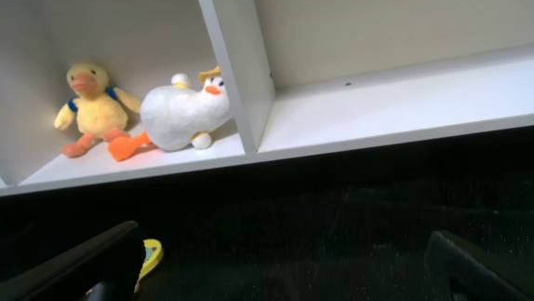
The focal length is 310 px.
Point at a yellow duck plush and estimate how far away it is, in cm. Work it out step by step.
Position in the image: (97, 109)
Edge pixels: (87, 150), (107, 74)
Span in the image = √((107 − 87)² + (150 − 74)²) = 79 px
Actual span ≈ 11.3 cm
Depth = focal length × actual span ÷ span in the image = 310 × 11.3 ÷ 79 = 44.3 cm
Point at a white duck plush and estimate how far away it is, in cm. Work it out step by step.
Position in the image: (183, 113)
Edge pixels: (162, 87), (173, 150)
Span in the image = √((173 − 162)² + (150 − 87)²) = 64 px
Actual span ≈ 7.4 cm
Depth = focal length × actual span ÷ span in the image = 310 × 7.4 ÷ 64 = 35.8 cm
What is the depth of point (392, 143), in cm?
30.0
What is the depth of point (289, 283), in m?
0.278
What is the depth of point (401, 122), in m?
0.312
